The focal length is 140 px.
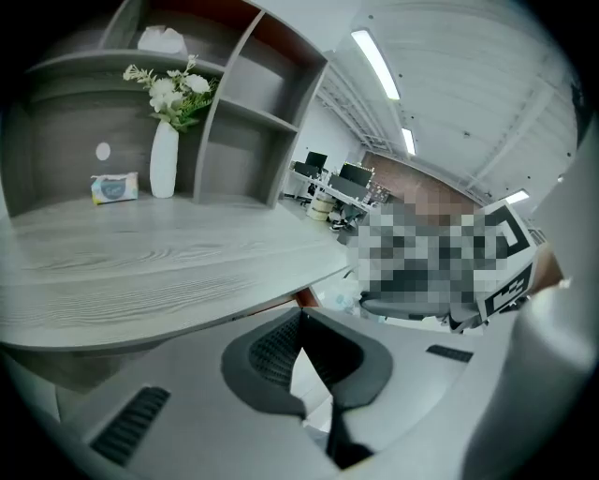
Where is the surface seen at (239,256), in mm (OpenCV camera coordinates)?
(-105, 28, 233)

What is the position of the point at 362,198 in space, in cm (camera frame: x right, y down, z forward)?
(102.0, -68.4, 213.4)

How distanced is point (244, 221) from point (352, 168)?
2516mm

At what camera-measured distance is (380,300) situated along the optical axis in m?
0.15

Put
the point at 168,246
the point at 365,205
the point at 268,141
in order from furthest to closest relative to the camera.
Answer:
the point at 365,205
the point at 268,141
the point at 168,246

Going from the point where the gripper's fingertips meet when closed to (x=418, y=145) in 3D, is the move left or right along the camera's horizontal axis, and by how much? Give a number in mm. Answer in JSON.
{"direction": "right", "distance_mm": 3230}

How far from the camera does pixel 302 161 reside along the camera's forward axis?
3.38 metres

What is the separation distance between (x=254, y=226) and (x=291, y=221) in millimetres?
146

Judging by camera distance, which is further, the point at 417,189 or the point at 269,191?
the point at 417,189

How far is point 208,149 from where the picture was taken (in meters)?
0.34

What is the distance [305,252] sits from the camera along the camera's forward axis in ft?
1.06

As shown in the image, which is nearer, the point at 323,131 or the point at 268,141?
the point at 268,141

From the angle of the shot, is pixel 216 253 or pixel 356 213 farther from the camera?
pixel 356 213

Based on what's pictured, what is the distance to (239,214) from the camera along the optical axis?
364 millimetres

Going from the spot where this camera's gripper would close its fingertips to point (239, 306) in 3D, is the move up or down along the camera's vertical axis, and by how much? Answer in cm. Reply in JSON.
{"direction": "down", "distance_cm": 2.9}

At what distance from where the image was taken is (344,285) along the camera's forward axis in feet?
0.56

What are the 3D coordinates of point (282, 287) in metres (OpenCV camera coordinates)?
(-0.027, 0.073, 0.213)

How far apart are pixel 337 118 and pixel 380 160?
7.315 feet

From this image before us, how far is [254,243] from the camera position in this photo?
28.2 centimetres

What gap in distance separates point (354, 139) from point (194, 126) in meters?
5.08

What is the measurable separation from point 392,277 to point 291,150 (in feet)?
1.44

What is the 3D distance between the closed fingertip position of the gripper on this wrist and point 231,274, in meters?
0.14

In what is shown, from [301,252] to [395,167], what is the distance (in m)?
5.49

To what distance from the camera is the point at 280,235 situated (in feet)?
1.14

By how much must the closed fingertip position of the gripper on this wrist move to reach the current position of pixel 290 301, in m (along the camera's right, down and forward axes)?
(-0.031, 0.101, 0.232)

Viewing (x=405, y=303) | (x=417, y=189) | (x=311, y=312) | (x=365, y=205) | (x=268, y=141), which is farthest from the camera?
(x=417, y=189)

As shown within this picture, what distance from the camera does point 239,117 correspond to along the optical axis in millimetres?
336
